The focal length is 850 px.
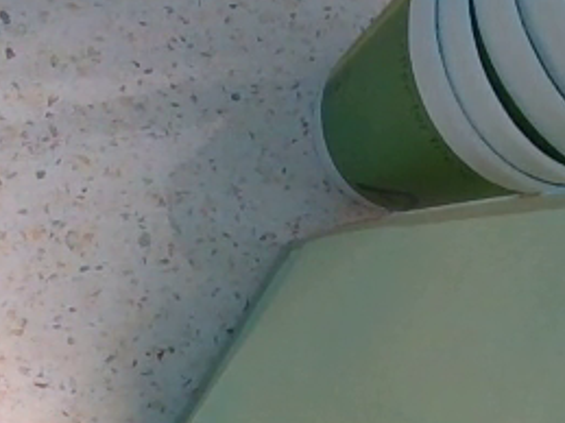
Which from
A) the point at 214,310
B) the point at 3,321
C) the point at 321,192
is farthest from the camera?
the point at 321,192

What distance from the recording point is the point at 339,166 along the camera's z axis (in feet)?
1.020

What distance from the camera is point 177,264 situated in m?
0.299

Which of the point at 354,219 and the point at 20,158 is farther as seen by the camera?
the point at 354,219

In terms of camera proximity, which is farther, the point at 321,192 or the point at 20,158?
the point at 321,192

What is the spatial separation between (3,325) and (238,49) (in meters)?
0.128

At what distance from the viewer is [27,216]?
0.285m

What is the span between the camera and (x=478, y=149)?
224mm

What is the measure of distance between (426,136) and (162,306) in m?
0.111

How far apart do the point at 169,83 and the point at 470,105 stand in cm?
12.9

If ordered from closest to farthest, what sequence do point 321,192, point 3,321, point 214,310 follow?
point 3,321 → point 214,310 → point 321,192

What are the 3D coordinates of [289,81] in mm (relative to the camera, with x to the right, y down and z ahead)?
(3, -48, 326)

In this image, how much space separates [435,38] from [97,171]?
129 mm

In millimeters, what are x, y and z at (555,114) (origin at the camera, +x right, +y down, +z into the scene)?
(63, -23, 195)

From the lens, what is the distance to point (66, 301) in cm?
28.4

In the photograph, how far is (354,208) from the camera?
32.7 centimetres

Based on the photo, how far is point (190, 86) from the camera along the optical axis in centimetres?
31.2

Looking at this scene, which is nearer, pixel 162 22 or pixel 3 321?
pixel 3 321

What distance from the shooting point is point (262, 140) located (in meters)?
0.318

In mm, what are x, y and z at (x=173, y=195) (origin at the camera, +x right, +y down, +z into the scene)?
(-37, -5, 303)

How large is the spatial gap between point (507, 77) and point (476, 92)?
11 mm

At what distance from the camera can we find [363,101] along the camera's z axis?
27.4 cm

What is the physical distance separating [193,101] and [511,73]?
5.57 inches
